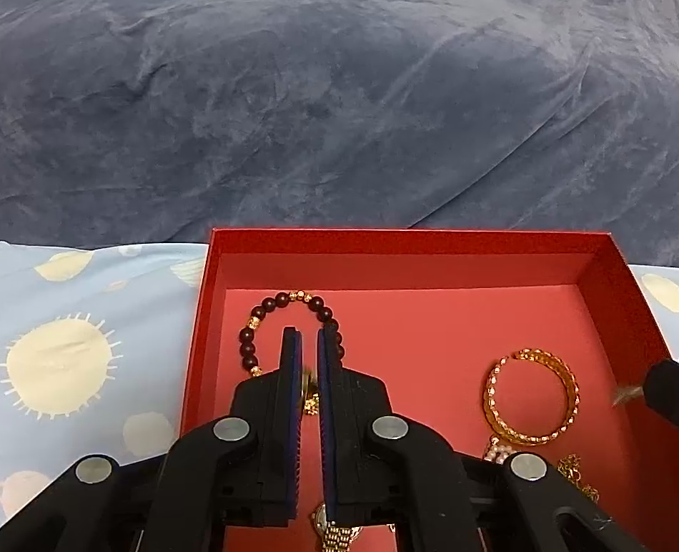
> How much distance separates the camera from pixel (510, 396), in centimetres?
22.3 cm.
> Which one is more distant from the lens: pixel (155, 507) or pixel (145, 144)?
Pixel (145, 144).
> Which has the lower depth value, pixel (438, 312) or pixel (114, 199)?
Pixel (438, 312).
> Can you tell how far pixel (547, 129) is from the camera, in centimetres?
63.0 cm.
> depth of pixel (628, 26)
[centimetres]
70.6 cm.
